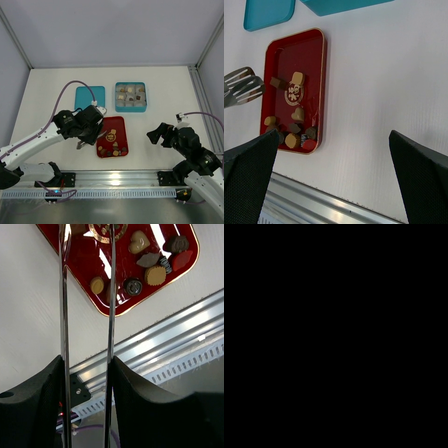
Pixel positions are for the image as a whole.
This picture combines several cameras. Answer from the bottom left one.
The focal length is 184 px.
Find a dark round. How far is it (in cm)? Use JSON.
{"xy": [132, 286], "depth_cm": 27.5}
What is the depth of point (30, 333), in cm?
32.2
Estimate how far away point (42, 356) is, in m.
0.344
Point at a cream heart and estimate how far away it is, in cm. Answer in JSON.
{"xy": [138, 242], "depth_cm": 25.1}
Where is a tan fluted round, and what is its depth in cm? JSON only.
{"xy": [155, 275], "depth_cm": 26.4}
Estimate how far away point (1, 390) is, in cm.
37.7
